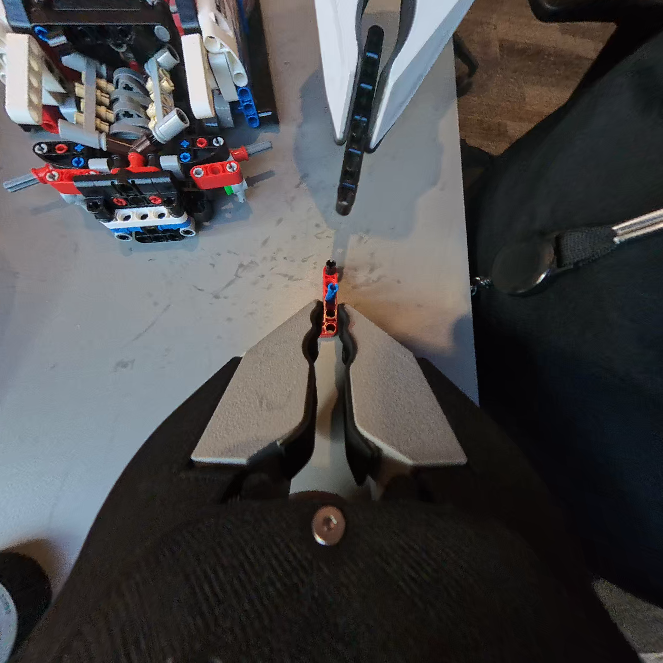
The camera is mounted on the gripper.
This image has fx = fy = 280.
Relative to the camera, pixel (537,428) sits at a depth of 15.6 cm.
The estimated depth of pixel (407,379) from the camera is 8.7 cm.
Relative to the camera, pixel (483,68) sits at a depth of 113.2 cm.
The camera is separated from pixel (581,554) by 16.2 cm.
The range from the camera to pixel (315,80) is 18.8 cm.
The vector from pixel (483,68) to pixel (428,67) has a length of 152.5 cm.
